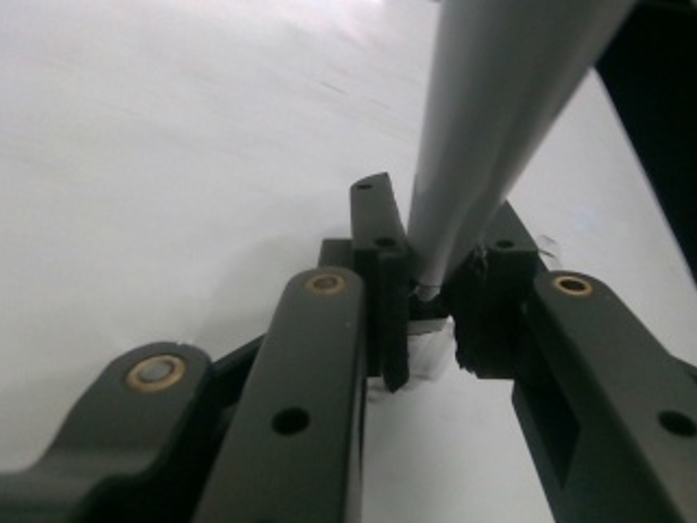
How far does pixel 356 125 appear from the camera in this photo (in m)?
0.139

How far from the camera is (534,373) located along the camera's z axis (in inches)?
3.11

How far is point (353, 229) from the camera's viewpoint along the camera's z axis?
0.091 metres

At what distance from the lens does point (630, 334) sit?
65 mm

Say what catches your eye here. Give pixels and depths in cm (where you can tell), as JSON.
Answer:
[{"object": "whiteboard", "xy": [147, 164], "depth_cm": 10.2}, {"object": "grey marker", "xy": [506, 99]}]

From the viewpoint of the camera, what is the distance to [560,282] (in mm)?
79

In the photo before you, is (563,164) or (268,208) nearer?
(268,208)

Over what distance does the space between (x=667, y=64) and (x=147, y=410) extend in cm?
107.4

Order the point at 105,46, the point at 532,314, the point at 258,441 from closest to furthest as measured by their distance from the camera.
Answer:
the point at 258,441 < the point at 532,314 < the point at 105,46

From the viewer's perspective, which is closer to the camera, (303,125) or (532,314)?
(532,314)

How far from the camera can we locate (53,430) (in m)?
0.079

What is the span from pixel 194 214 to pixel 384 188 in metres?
0.041

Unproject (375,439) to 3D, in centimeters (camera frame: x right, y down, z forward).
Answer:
(0.6, 4.1, 10.8)

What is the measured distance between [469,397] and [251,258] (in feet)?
0.227

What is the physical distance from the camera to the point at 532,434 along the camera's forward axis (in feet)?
0.254

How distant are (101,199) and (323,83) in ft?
0.233

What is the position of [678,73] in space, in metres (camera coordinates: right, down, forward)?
(0.614, -0.351, 0.822)

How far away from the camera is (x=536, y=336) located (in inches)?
3.02
